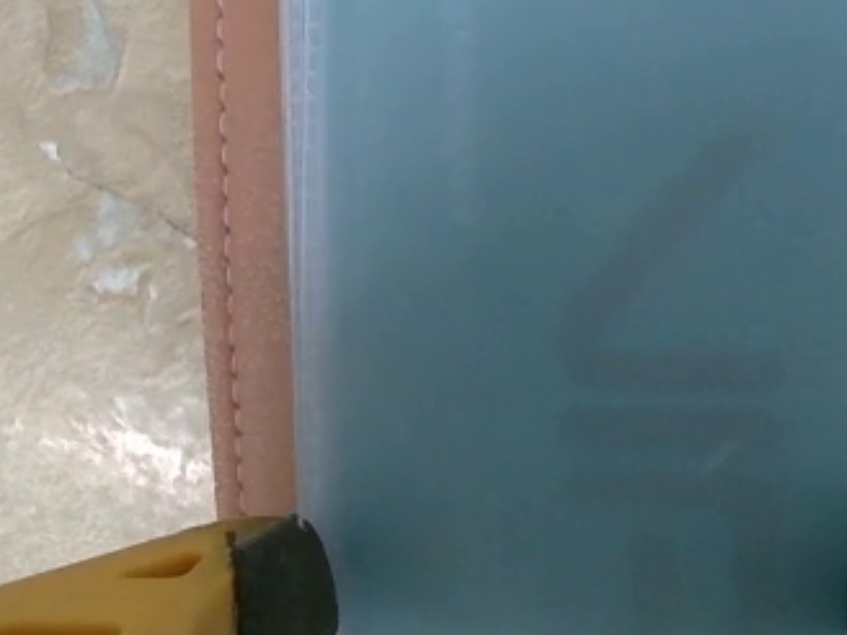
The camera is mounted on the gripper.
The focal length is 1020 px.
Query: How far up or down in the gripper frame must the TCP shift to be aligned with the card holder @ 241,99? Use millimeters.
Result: 36mm up.
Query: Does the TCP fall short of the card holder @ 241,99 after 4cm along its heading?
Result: No.
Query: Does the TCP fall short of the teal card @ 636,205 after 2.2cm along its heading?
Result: No.
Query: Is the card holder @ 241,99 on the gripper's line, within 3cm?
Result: No.
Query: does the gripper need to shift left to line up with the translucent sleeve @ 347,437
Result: Yes.
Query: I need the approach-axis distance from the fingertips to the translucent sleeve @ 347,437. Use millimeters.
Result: 5mm.
